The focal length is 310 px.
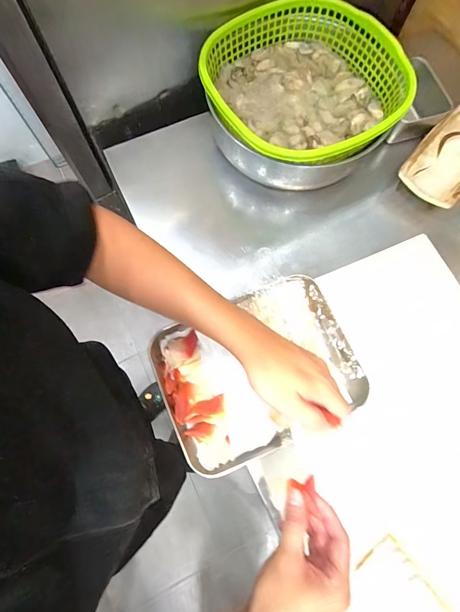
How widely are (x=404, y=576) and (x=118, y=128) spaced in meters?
0.84

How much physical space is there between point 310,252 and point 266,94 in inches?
12.09

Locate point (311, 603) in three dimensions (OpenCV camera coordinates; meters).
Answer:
(0.070, 0.255, 0.273)

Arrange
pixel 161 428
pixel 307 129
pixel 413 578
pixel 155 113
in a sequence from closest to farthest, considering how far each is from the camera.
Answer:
pixel 413 578, pixel 307 129, pixel 155 113, pixel 161 428

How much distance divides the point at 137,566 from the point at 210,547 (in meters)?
0.26

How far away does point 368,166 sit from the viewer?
0.65 m

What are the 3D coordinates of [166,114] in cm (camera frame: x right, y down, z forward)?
(-12.5, -37.8, 61.2)

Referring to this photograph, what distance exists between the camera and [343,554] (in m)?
0.29

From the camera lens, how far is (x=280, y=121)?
1.807 ft

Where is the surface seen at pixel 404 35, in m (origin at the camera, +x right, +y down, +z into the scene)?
(0.422, -0.658, 0.778)

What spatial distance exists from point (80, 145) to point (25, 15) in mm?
215

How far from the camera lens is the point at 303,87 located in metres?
0.57

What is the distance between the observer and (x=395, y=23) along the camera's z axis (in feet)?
2.55

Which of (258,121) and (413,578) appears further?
(258,121)

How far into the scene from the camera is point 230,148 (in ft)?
1.82

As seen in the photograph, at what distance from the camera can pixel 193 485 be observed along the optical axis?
1.24m

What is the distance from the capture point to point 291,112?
1.812 feet

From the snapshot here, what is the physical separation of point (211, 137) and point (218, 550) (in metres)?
1.29

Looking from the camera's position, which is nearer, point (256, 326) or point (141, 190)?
point (256, 326)

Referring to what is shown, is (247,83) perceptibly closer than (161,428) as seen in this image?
Yes

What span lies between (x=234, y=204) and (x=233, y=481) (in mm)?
1080

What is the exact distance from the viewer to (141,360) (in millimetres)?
1431

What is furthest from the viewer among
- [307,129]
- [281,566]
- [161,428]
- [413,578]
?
[161,428]
